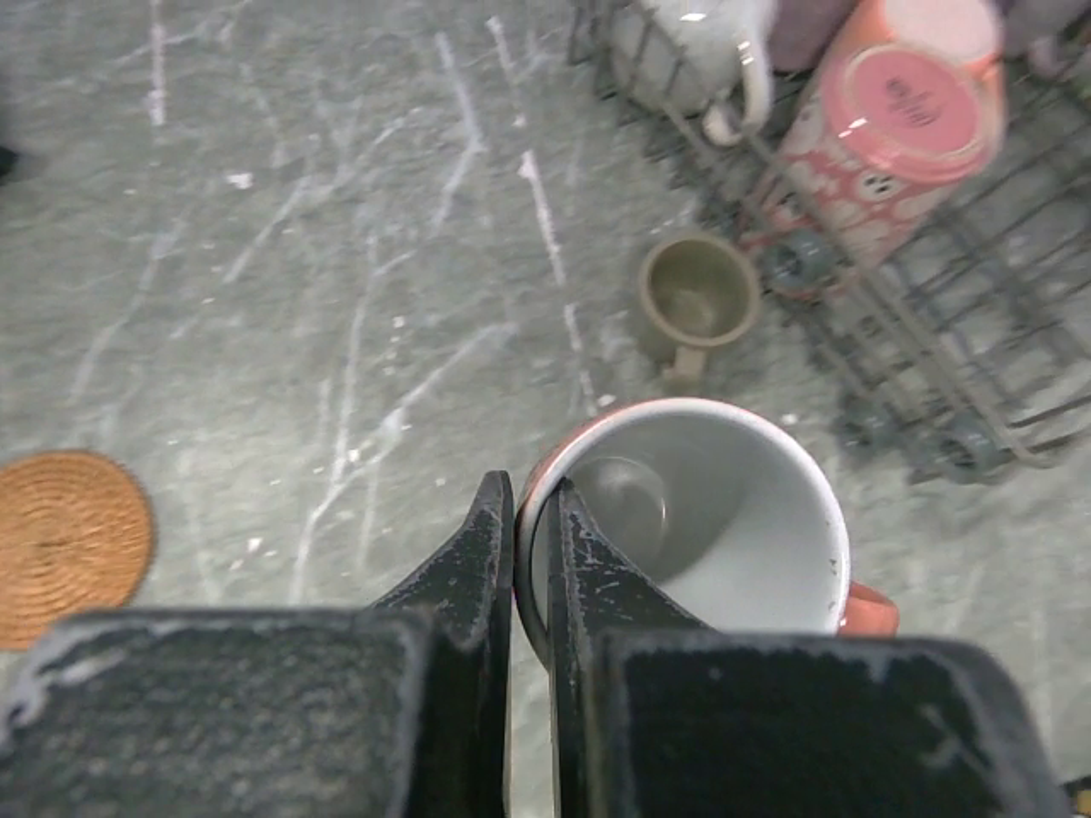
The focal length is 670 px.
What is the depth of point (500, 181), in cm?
42.5
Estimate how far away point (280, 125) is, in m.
0.42
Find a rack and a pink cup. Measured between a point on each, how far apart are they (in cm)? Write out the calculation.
Rack: at (998, 293), depth ≈ 44.2 cm
Pink cup: at (895, 126), depth ≈ 31.0 cm
Offset in the image plane ≈ 14.9 cm
Depth offset = 44.2 - 31.0 = 13.2 cm
Straight-line distance = sqrt(offset in the image plane^2 + depth offset^2) = sqrt(14.9^2 + 13.2^2) = 19.9 cm
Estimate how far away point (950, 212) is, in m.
0.46
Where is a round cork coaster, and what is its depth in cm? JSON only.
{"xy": [74, 510], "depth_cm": 33.2}
